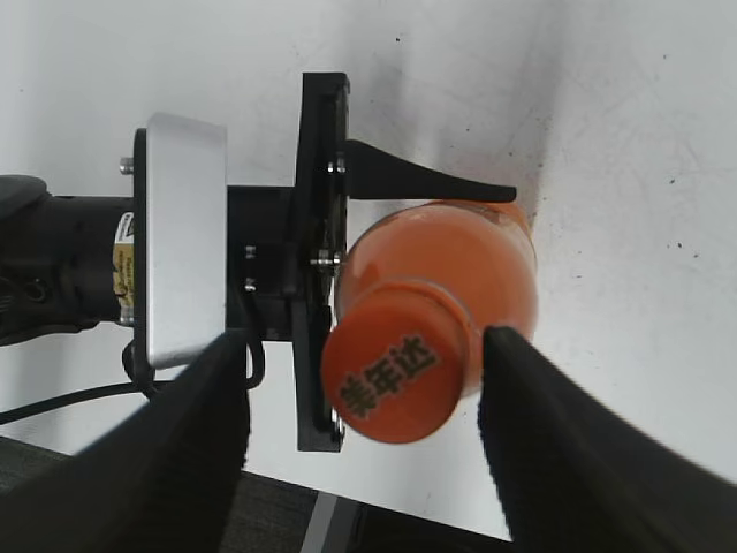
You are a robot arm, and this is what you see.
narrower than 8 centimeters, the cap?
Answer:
yes
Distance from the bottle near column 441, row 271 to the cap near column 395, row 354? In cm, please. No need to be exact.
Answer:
4 centimeters
